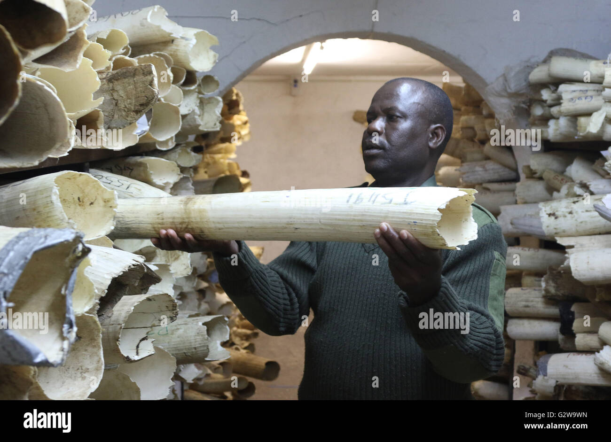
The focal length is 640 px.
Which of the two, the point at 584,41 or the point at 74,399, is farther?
the point at 584,41

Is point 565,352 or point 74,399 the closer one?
point 74,399

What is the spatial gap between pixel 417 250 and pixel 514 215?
3.31 metres

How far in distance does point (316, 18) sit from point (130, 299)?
9.11 feet

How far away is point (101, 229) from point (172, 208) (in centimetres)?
19

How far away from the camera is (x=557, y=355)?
3.63 m

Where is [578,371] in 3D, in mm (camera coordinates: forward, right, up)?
(3371, 1447, -799)

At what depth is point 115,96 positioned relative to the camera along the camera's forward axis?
190 cm

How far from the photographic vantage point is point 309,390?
2.18 metres

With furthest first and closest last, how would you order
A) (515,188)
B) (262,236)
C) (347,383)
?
1. (515,188)
2. (347,383)
3. (262,236)

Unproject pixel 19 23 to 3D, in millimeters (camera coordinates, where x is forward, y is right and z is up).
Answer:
(1029, -462, 320)

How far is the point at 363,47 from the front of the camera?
6797mm

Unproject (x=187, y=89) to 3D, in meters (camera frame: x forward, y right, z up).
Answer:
(3.09, -0.57, 0.64)

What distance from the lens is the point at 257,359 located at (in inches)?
204

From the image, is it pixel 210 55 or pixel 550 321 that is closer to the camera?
pixel 210 55

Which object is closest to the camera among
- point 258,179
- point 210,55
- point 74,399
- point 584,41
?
point 74,399

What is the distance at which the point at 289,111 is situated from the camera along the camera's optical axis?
9312mm

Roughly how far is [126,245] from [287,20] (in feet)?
6.73

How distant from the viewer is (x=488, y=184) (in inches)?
201

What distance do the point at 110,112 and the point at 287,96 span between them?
7.49m

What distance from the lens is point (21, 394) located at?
1117 millimetres

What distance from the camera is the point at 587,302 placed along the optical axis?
3750 millimetres

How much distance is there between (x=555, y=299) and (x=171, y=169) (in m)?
2.56
